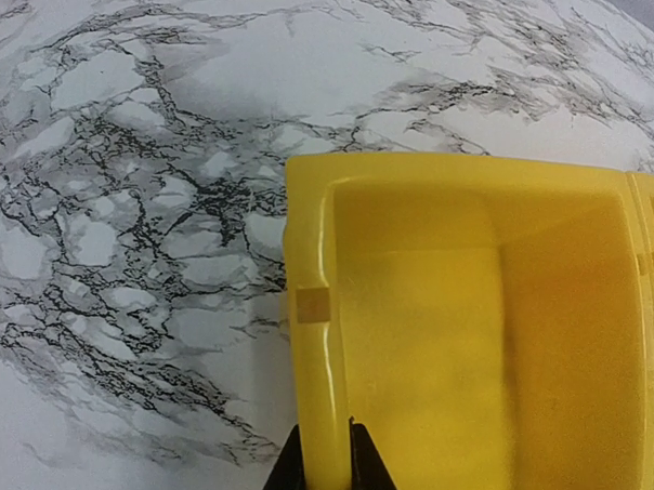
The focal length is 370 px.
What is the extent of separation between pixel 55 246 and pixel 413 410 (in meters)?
0.181

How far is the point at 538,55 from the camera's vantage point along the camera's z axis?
0.219 metres

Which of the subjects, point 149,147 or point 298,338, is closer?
point 298,338

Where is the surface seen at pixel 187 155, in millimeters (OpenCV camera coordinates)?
(-66, -42, 161)

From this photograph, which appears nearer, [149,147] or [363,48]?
[149,147]

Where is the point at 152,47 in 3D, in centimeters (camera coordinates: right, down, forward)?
(-10.1, -11.5, 17.3)

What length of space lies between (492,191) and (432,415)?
10.4 cm

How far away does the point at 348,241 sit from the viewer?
0.129m

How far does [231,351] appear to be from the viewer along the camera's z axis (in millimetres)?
143

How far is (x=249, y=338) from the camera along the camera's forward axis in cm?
14.6

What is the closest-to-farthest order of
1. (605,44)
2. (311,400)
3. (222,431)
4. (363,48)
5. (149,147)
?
(311,400) → (222,431) → (149,147) → (363,48) → (605,44)

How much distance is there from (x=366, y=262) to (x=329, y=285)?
8.2cm

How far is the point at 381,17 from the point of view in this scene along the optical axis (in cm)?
20.1

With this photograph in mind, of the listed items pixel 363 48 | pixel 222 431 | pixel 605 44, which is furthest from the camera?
pixel 605 44

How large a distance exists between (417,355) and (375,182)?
0.095 metres

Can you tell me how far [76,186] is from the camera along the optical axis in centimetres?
14.9

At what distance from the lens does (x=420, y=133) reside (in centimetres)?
18.1

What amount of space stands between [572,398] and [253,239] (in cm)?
15.1

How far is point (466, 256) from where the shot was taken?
16.3 cm

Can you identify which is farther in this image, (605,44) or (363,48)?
(605,44)

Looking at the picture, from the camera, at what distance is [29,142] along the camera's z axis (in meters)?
0.150

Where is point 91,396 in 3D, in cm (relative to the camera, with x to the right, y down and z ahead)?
(-10.4, 6.6, 12.8)

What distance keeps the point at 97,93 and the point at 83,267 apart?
97 mm
